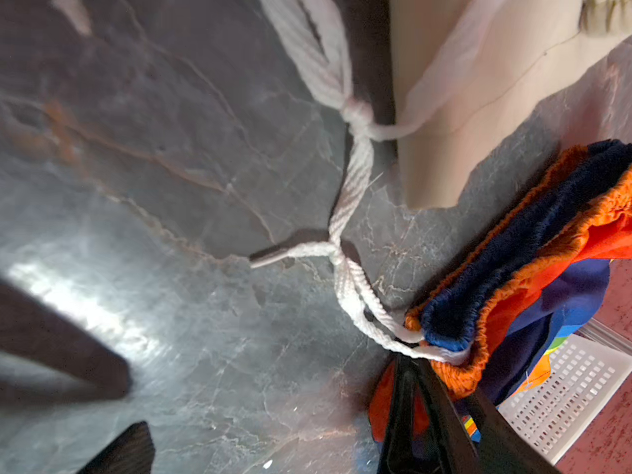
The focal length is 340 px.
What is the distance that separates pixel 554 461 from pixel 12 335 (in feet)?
2.163

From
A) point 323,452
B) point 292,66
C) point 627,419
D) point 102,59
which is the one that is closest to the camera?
point 102,59

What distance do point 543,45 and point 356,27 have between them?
0.063 m

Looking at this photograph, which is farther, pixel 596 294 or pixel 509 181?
pixel 596 294

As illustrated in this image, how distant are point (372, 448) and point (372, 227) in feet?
0.741

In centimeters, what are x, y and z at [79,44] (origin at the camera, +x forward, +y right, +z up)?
(5.8, -4.0, 3.0)

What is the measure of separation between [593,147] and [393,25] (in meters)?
0.174

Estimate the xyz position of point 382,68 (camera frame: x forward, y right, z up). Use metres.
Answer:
(0.097, 0.019, 0.045)

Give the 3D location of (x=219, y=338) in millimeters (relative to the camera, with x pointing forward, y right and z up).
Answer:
(110, -32, -31)

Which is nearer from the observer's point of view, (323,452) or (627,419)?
(323,452)

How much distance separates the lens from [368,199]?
0.401 ft

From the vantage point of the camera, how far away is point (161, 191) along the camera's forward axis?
0.253ft

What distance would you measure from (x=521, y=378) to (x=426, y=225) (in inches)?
5.53

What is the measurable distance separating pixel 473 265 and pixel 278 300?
0.407 feet

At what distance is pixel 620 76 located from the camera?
21.0 cm

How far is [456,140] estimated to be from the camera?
0.094m

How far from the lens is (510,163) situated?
177mm

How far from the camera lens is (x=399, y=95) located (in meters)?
0.090

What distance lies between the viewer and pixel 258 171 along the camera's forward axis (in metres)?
0.090

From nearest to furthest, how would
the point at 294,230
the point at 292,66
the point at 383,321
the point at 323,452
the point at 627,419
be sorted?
1. the point at 292,66
2. the point at 294,230
3. the point at 383,321
4. the point at 323,452
5. the point at 627,419

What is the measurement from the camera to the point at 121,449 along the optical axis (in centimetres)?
8.0

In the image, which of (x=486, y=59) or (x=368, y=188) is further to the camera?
(x=368, y=188)

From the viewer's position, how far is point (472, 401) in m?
0.182
